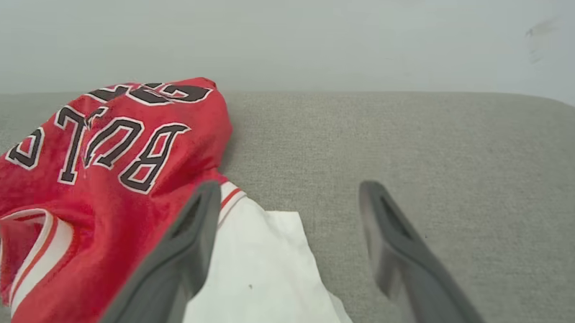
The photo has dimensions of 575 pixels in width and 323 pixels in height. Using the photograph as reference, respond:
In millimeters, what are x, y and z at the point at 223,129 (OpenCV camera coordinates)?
(-56, -28, 305)

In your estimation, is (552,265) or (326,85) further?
(326,85)

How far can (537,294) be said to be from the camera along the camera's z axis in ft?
0.669

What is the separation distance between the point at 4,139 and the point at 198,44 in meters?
0.331

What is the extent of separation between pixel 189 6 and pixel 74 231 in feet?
1.480

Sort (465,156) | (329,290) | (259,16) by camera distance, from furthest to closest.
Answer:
(259,16) > (465,156) > (329,290)

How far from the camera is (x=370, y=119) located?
1.200 ft

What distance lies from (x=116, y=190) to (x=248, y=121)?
161 mm

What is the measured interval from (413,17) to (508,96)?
198 mm

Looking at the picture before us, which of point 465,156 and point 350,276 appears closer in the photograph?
point 350,276

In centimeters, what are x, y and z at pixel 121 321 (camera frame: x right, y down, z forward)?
(-3.1, 3.0, 6.3)

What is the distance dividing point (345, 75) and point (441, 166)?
13.66 inches

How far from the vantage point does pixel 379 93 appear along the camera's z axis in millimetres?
435

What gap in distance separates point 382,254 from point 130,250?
17.7cm

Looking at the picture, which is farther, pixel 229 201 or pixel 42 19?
pixel 42 19

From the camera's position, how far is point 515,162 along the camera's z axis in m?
0.303

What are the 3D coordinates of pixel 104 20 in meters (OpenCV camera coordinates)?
(-0.308, -0.238, 0.586)

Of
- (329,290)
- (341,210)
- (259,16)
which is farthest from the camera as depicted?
(259,16)

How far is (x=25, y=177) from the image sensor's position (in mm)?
254

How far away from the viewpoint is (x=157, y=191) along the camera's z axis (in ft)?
0.830

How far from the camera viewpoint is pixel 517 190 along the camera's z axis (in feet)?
0.901

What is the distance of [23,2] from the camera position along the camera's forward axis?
22.82 inches

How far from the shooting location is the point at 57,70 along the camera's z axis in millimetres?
651
